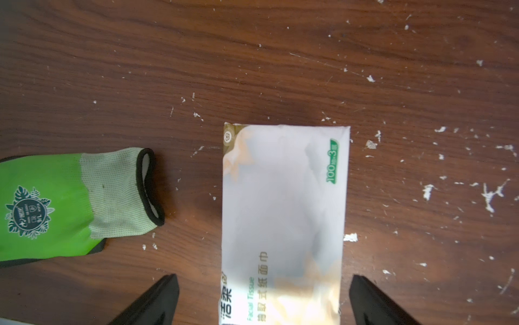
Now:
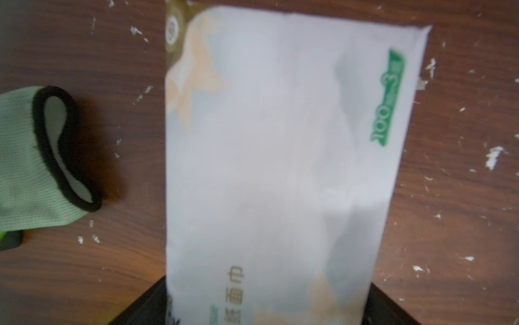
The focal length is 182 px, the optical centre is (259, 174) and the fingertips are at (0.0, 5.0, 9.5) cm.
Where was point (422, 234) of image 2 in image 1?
[386, 246]
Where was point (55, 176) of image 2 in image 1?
[143, 202]
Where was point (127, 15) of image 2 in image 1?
[192, 106]
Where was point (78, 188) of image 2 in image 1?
[153, 210]
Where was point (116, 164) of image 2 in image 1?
[175, 194]
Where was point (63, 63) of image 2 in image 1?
[150, 133]
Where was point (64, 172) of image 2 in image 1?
[148, 199]
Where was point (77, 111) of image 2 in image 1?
[155, 161]
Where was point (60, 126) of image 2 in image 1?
[146, 171]
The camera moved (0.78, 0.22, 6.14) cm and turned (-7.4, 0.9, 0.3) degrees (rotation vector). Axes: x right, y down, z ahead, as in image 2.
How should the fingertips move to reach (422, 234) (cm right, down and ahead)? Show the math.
In image 1: (386, 246)
Lens distortion: small
Without the rotation = (386, 246) rotated by (7.4, -0.9, -0.3) degrees = (377, 219)
Shift in x = 377 - 422 = -45 px
Pixels from centre = 377 - 259 = 118 px
Depth = (focal length * move right - pixels from centre * move ahead) / shift = (182 * 0.78 - 118 * 6.14) / (-45) = (141.96 - 724.52) / (-45) = -582.56 / (-45) = 12.9 cm
Right of the camera ~ 11.6 cm
Down from the camera ~ 4.0 cm
Offset = (right, down, depth) - fingertips = (11.6, 4.0, 12.9) - (0.0, 5.0, 9.5) = (11.6, -1.0, 3.4) cm
Would closing now pinch that exact spot? no
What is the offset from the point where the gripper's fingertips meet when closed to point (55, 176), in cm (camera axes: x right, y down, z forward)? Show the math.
In image 1: (143, 202)
Lens distortion: small
Without the rotation = (143, 202) rotated by (7.4, -0.9, -0.3) degrees = (140, 179)
Shift in x = 140 - 55 = 85 px
Pixels from centre = 140 - 259 = -119 px
Depth = (focal length * move right - pixels from centre * move ahead) / shift = (182 * 0.78 - (-119) * 6.14) / 85 = (141.96 - (-730.66)) / 85 = 872.62 / 85 = 10.3 cm
Right of the camera = (x - centre x) * depth / focal length = (55 - 259) * 10.3 / 182 = -11.5 cm
Down from the camera = (y - centre y) * depth / focal length = (176 - 174) * 10.3 / 182 = 0.1 cm
Offset = (right, down, depth) - fingertips = (-11.5, 0.1, 10.3) - (0.0, 5.0, 9.5) = (-11.5, -4.9, 0.8) cm
Would closing now pinch that exact spot? no
